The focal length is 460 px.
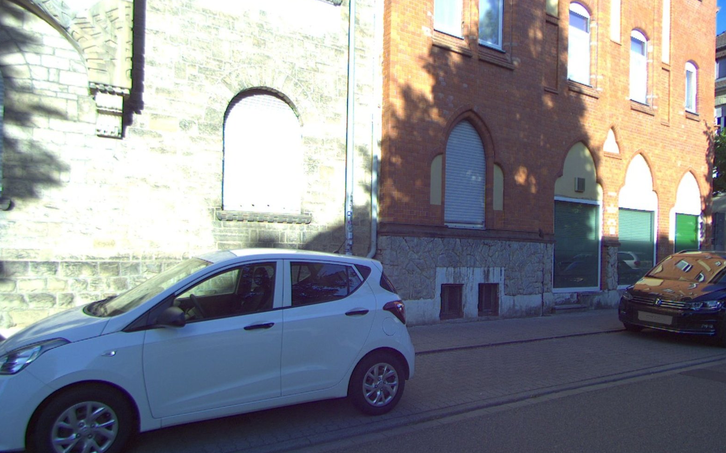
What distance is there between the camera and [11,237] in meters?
5.96

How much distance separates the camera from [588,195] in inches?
479

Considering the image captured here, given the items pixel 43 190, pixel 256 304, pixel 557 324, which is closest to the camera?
pixel 256 304

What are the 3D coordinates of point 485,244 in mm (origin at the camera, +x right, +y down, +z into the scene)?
(2611, 382, 9691)

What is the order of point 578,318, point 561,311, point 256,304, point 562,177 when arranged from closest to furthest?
point 256,304 < point 578,318 < point 561,311 < point 562,177

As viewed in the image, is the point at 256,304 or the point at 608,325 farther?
the point at 608,325

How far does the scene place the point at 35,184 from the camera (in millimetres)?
6065

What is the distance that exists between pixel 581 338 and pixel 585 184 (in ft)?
18.2

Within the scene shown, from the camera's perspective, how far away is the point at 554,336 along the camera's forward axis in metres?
7.91

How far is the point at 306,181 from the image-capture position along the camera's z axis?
8.01m

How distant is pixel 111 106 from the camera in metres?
6.41

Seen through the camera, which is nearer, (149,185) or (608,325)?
(149,185)

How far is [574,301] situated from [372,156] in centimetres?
663

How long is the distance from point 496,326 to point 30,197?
24.6 ft

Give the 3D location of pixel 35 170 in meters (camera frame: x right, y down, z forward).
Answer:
(-4.31, -0.71, 6.09)

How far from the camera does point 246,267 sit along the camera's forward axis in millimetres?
4882

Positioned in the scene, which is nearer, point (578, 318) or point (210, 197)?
point (210, 197)

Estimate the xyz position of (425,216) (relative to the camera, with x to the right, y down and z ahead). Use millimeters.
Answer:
(1222, -187, 8993)

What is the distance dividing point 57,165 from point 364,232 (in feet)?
15.9

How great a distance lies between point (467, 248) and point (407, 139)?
8.22ft

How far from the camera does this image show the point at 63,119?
6.27m

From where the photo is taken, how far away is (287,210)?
778cm

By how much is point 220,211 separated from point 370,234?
276 cm
